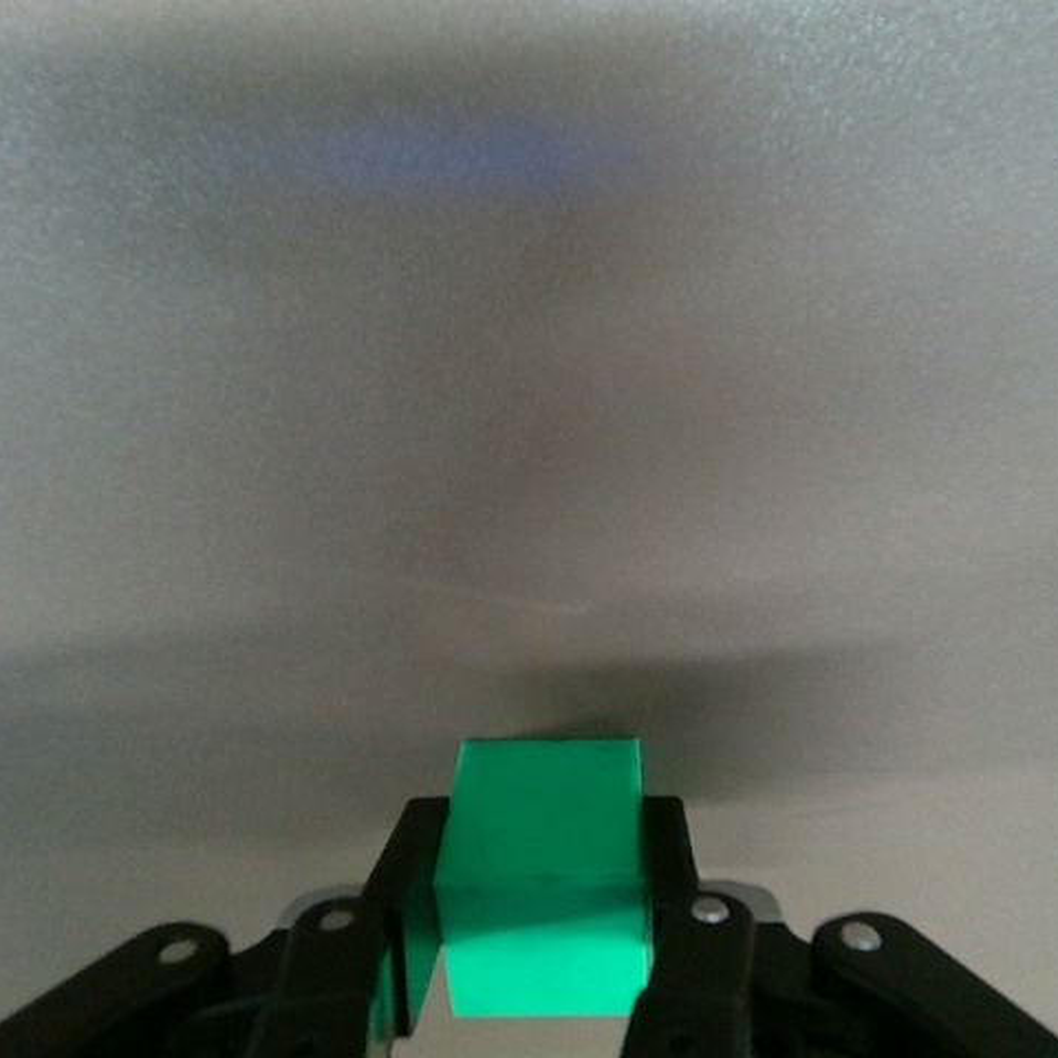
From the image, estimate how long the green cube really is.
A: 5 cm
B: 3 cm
A: 5 cm
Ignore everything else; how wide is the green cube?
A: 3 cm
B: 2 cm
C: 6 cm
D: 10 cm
A: 3 cm
